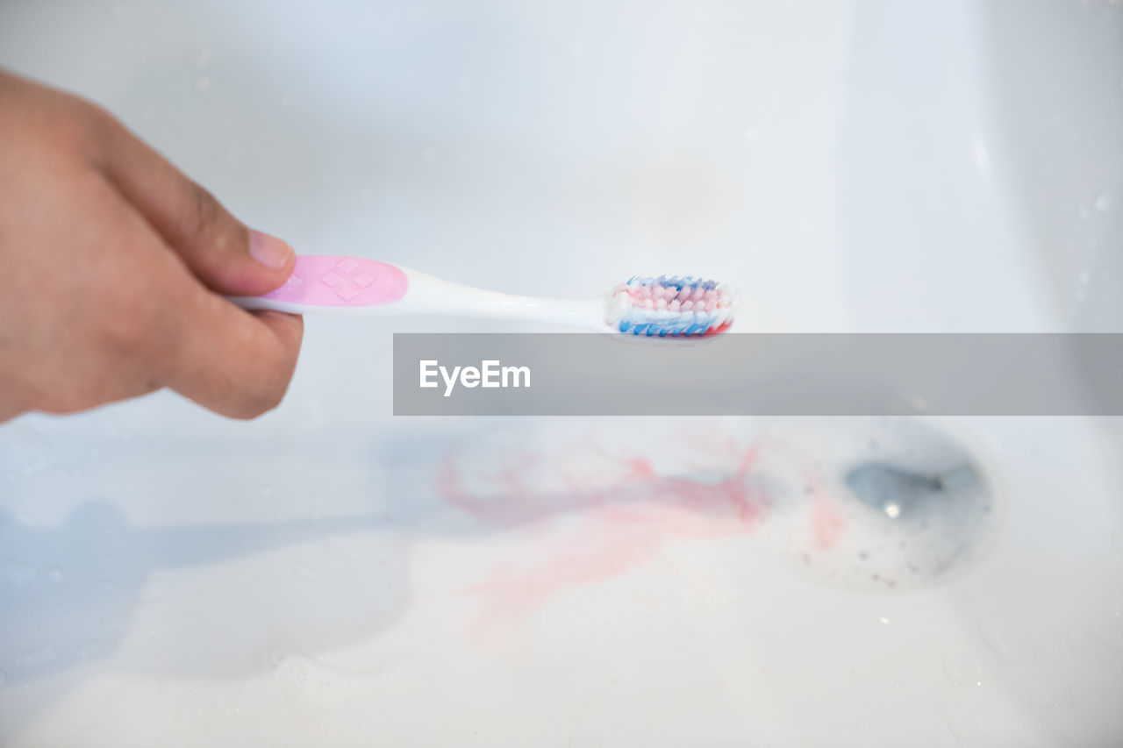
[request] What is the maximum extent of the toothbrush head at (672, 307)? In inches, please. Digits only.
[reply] 1.2
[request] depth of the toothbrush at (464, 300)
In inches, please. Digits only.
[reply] 9.4
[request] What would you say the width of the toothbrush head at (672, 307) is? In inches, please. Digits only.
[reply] 0.5
